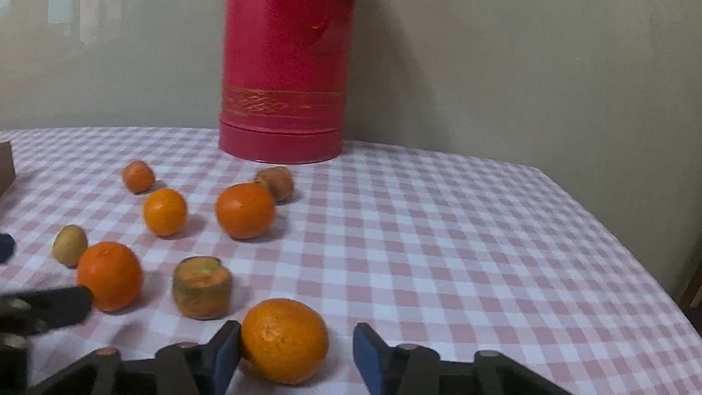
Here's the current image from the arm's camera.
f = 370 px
Operator: Measuring horizontal pixel position from the image's left edge, is the small orange located at (282,335) nearer to that edge than the round orange fruit located at (109,267)?
Robot: no
Operator: Would a gripper entering from the left border of the photo reach the round orange fruit located at (109,267) sooner than one entering from the right border?
Robot: yes
